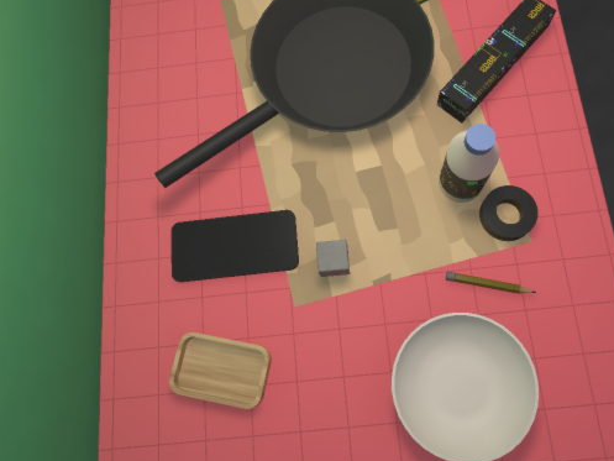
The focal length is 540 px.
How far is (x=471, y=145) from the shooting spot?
54.5 cm

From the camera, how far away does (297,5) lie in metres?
0.74

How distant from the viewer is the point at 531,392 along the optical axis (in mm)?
574

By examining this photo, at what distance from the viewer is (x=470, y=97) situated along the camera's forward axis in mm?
664

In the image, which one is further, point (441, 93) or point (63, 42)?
point (63, 42)

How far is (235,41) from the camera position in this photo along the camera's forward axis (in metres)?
0.77

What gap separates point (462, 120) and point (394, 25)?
0.17 meters

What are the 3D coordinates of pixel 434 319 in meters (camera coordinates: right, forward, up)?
(0.143, 0.600, -0.099)

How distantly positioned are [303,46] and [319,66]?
3.9 centimetres

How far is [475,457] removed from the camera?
565 millimetres

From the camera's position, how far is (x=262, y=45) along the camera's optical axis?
726mm

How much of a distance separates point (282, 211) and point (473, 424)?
335 mm

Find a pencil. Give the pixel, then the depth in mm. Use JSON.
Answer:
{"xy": [487, 283], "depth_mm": 632}

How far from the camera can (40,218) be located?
31.29 inches

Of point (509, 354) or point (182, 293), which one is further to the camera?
point (182, 293)

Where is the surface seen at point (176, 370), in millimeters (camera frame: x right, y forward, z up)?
(-153, 644, -163)

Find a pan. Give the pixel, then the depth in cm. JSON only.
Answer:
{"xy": [330, 59], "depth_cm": 73.8}

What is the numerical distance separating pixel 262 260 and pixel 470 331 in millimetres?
262
